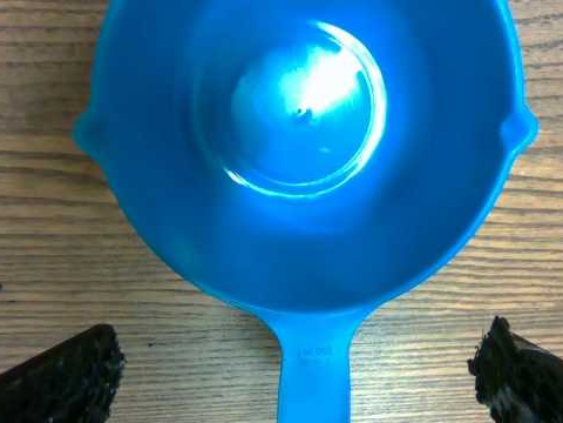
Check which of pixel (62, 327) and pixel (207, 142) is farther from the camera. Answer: Probably pixel (62, 327).
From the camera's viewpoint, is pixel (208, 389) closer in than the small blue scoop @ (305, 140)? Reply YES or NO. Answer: NO
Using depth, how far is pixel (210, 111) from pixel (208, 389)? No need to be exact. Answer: roughly 11 cm
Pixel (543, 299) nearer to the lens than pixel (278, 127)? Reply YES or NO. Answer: NO
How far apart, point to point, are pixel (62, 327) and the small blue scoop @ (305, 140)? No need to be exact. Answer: roughly 11 cm
